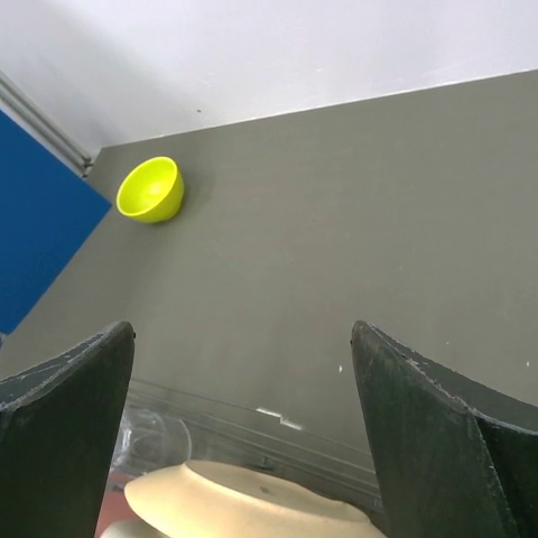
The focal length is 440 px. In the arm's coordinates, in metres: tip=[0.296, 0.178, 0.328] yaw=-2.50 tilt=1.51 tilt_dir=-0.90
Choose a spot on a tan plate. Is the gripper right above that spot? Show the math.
Tan plate: pixel (194, 499)
Spot straight below the gripper: (403, 487)
Gap right in the picture: about -0.095 m
Gap up in the picture: about -0.028 m
Picture right, in the arm's axes = (cos(yaw), sin(yaw)) = (cos(-2.50), sin(-2.50)) = (-0.801, -0.598)
Picture up, in the arm's axes = (-sin(yaw), cos(yaw)) = (0.598, -0.801)
Move = gap right * picture right + gap up * picture up = -0.095 * (-0.801, -0.598) + (-0.028) * (0.598, -0.801) = (0.059, 0.079) m
New position = tip + move = (0.296, 0.178) + (0.059, 0.079) = (0.355, 0.257) m
Distance to move = sqrt(0.059^2 + 0.079^2) = 0.099 m
Lined up (within 0.02 m)? 0.099 >= 0.02, so no
